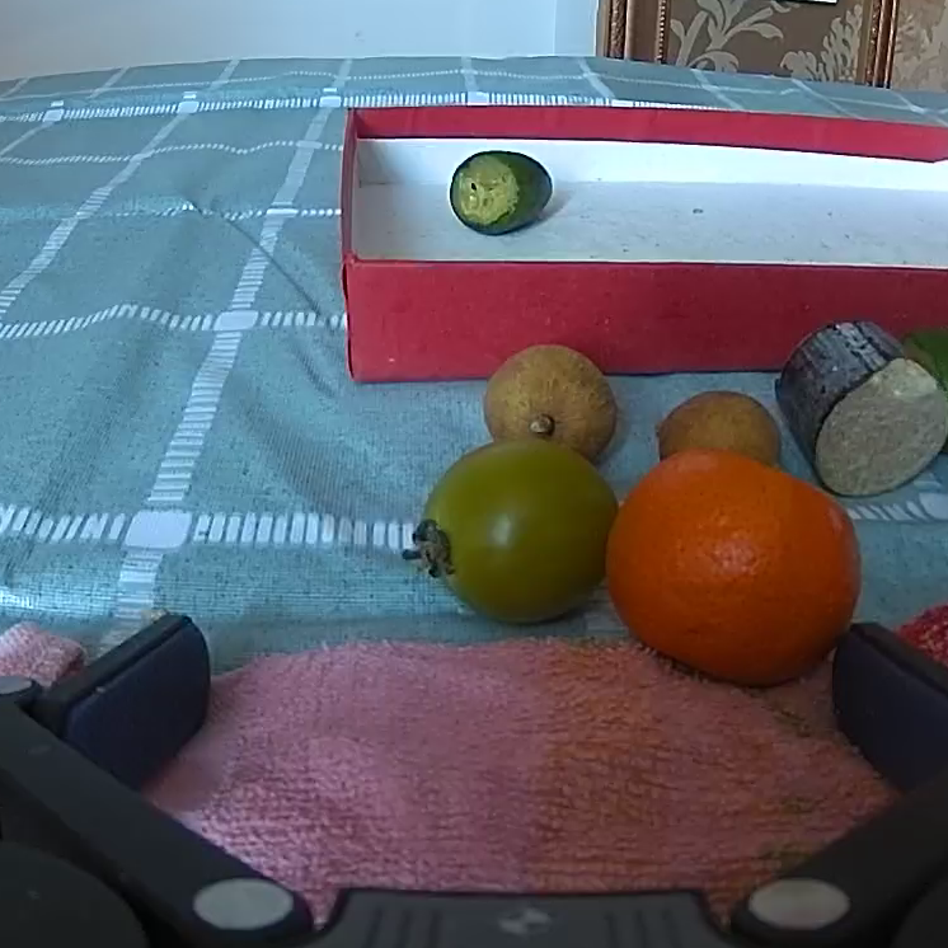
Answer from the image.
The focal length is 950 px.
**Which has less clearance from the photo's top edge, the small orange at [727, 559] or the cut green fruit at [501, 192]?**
The cut green fruit

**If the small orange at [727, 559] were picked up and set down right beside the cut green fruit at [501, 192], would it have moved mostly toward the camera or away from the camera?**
Away from the camera

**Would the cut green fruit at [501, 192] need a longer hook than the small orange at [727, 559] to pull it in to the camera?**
Yes

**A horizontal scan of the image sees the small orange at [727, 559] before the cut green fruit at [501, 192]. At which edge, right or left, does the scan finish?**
Left

